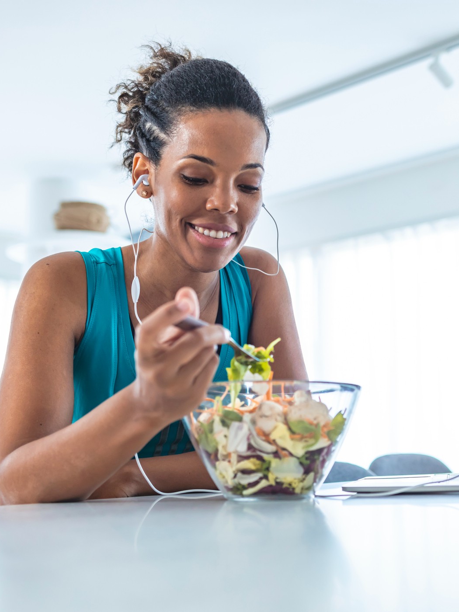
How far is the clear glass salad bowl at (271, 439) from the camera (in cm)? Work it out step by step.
Edges: (184, 419), (349, 419)
Actual size ≈ 18.0 cm
Size in pixels = 349 − 184 = 165 px
Focal length ≈ 680 px
Distance from the camera = focal length × actual size ÷ size in pixels = 680 × 18.0 ÷ 165 = 74.2 cm
